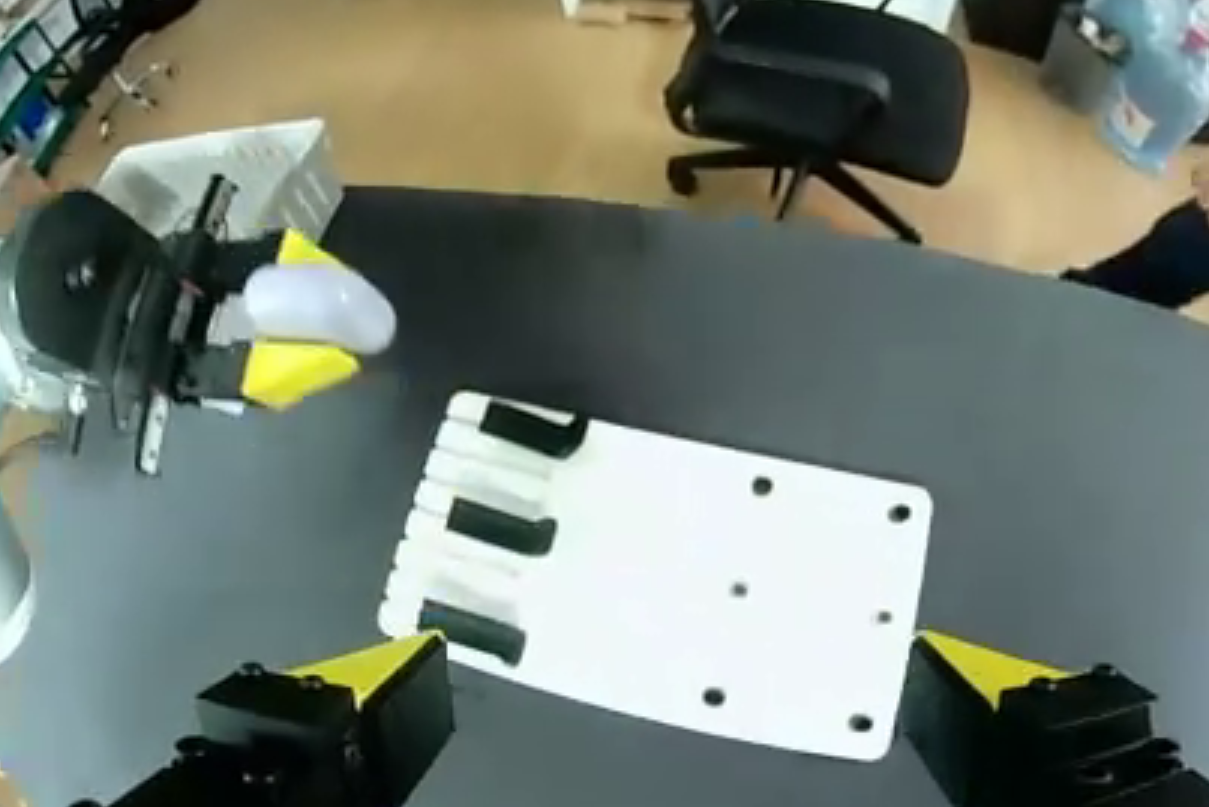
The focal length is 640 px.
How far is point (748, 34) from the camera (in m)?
1.038
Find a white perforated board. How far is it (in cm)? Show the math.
Position in the image: (718, 592)
Edges: (627, 713), (684, 443)
Size in the image = √((684 - 627)² + (713 - 443)²) = 276 px
Real size ≈ 15.6 cm
Distance = focal length × real size / size in the image = 640 × 15.6 / 276 = 36.2 cm
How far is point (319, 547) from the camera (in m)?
0.354
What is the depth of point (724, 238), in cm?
43.3
